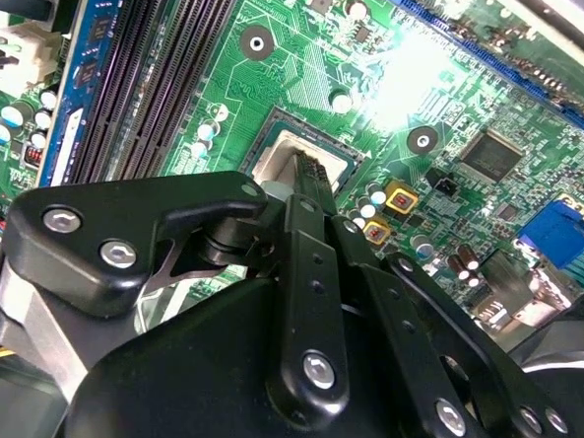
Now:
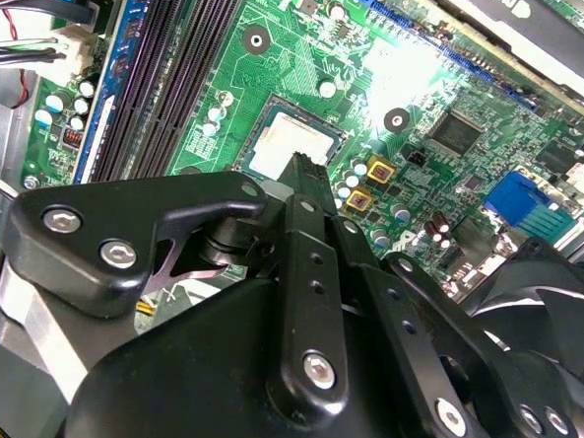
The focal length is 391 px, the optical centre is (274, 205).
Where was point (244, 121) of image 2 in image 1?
[241, 140]
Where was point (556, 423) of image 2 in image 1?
on the gripper
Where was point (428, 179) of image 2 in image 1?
[456, 207]
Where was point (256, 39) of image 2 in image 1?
[257, 42]
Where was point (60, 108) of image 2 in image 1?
[19, 121]
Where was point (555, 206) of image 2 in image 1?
out of view
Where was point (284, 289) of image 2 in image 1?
on the gripper
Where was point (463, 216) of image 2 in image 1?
[493, 249]
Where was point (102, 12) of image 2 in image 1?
[63, 6]
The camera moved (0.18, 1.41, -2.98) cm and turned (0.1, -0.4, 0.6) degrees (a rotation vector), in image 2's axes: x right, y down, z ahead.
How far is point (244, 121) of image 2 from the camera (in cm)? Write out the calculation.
Match in image 1: (241, 140)
Lens distortion: small
Without the rotation = (241, 140) rotated by (-0.1, 0.4, -0.6) degrees = (243, 141)
Parallax in y = 141 - 121 = 20 px
Pixels from centre = 141 - 205 = -64 px
Depth = (focal length * move down - pixels from centre * move ahead) / parallax = (391 * 1.41 - (-64) * (-2.98)) / 20 = (551.31 - 190.72) / 20 = 360.59 / 20 = 18.0 cm
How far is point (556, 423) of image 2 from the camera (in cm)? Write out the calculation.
Match in image 1: it moves with the camera, so can't triangulate
Depth ≈ 8.3 cm
